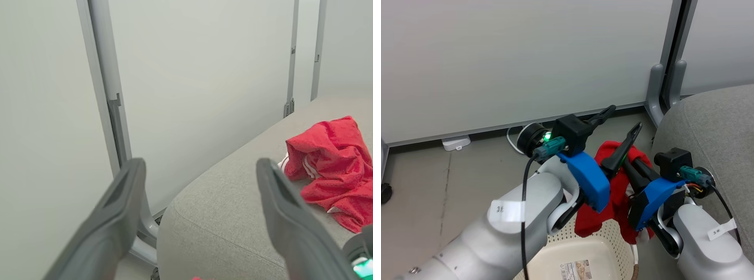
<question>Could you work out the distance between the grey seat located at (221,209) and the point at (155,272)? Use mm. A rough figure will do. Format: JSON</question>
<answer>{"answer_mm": 402}</answer>
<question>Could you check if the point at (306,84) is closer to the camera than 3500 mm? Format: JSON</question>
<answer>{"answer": true}</answer>
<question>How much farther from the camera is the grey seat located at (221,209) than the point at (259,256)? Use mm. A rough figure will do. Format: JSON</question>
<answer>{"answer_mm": 91}</answer>
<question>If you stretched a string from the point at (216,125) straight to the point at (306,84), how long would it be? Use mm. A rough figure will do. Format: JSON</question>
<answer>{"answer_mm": 610}</answer>
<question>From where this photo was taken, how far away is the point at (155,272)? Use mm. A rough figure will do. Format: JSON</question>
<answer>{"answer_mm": 812}</answer>
